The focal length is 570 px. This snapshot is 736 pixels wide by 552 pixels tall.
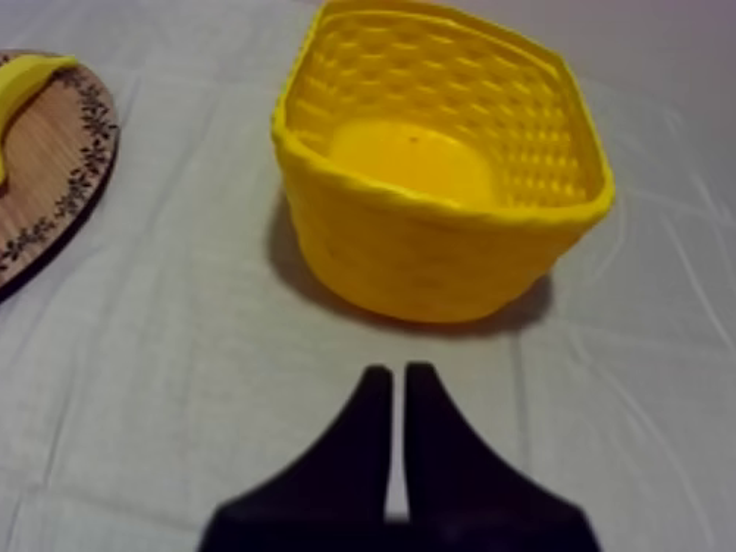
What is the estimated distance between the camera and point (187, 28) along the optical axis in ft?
1.627

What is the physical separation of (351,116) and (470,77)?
96mm

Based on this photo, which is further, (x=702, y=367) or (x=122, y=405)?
(x=702, y=367)

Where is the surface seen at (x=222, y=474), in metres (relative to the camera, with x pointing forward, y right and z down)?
(0.248, -0.069, 0.092)

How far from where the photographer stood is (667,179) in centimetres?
50.3

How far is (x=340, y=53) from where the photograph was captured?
0.384 m

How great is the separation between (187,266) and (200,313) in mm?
35

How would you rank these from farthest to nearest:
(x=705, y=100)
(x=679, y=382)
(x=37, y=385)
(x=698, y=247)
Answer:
(x=705, y=100) > (x=698, y=247) > (x=679, y=382) > (x=37, y=385)

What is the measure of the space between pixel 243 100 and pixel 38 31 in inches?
9.84

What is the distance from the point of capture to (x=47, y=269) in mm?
298

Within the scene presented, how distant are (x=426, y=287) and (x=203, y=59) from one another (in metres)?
0.320

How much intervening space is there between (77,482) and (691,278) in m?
0.450

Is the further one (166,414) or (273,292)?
(273,292)

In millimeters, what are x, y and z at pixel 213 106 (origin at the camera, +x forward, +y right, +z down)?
(423, -122, -132)

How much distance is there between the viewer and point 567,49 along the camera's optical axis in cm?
59.8

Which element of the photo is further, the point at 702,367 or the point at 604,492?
the point at 702,367

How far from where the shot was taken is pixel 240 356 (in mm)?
291

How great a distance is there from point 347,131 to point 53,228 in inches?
8.89

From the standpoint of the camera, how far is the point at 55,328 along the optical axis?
0.905 feet

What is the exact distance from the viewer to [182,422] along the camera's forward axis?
261 millimetres

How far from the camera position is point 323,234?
0.913ft

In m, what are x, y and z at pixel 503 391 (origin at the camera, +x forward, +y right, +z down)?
(0.309, 0.075, 0.065)

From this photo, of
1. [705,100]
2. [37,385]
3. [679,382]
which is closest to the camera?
[37,385]
